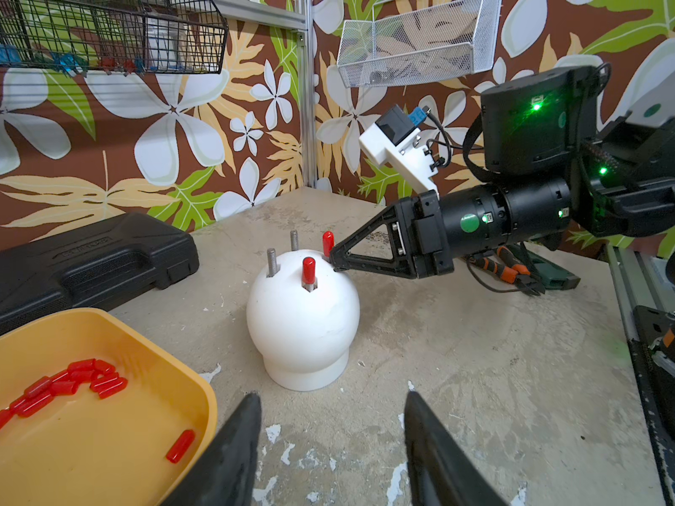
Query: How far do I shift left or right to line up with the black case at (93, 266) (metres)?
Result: 0.319 metres to the left
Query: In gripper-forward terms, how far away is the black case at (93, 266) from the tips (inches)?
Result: Approximately 10.4 inches
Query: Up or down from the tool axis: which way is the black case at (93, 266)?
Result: Down
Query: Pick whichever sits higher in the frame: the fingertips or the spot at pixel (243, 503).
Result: The fingertips
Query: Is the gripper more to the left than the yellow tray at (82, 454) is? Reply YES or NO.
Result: NO
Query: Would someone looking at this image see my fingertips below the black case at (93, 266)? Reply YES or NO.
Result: YES
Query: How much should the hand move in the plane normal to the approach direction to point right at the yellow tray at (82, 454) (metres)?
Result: 0.211 metres to the left, 0.163 metres down
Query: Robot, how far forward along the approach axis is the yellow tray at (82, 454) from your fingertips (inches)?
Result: Approximately 3.0 inches
